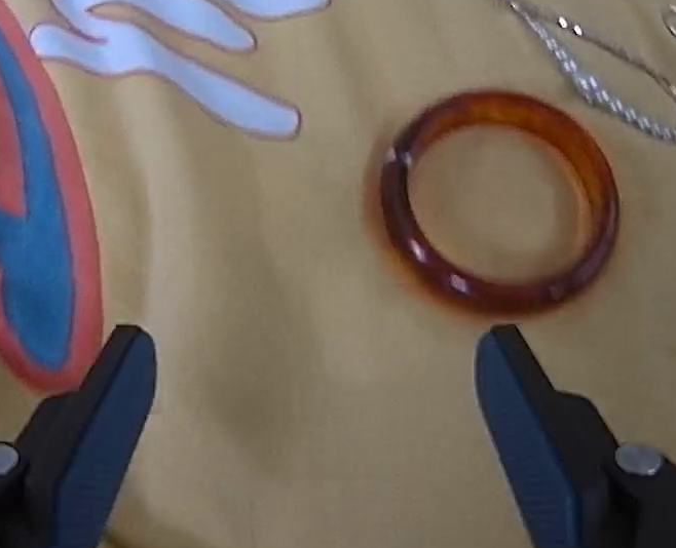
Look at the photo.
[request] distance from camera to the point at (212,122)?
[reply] About 19.3 centimeters.
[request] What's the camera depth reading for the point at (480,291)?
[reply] Somewhere near 17.8 centimeters.
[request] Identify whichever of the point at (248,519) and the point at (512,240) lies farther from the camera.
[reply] Probably the point at (512,240).
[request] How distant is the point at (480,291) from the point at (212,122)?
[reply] About 9.8 centimeters.
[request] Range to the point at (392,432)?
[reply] Depth: 16.6 centimeters.
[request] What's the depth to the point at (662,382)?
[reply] I'd say 17.1 centimeters.
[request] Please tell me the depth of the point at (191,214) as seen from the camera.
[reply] 18.2 centimeters, roughly.
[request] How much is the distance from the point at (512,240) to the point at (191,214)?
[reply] Roughly 9.6 centimeters in a straight line.
